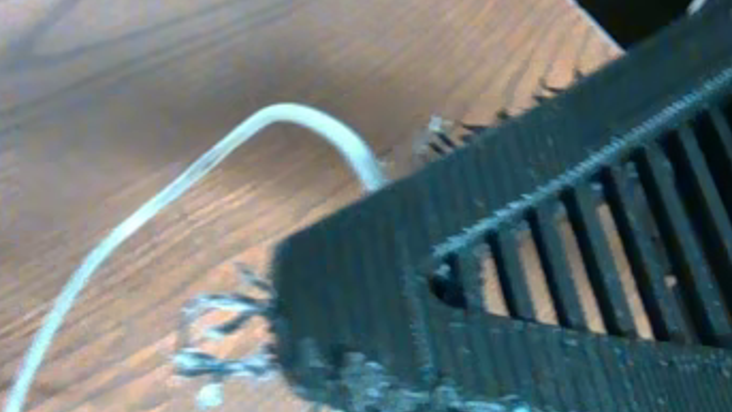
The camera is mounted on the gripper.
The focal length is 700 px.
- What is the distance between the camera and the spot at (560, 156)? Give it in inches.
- 2.9 inches.
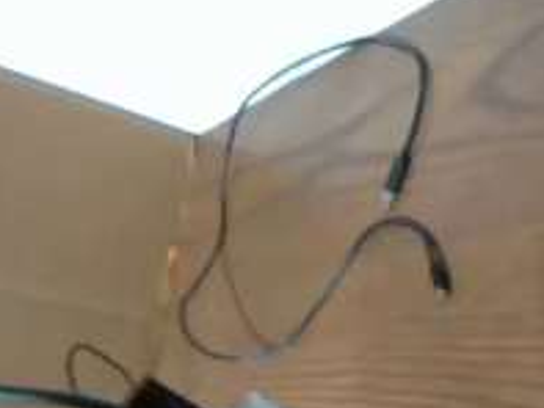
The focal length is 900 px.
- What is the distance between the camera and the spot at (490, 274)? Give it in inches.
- 22.0 inches.
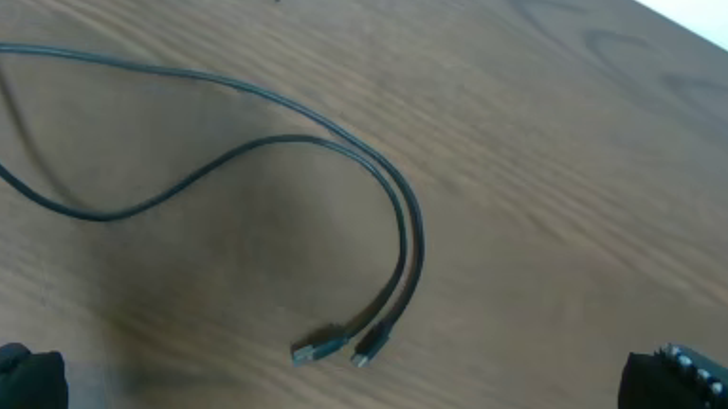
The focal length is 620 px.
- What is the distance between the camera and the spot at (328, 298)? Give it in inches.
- 15.8 inches.
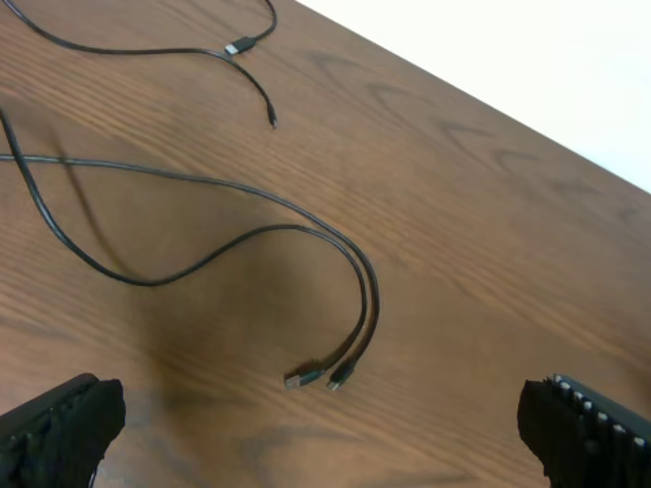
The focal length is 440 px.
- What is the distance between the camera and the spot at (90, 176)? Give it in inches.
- 15.3 inches.
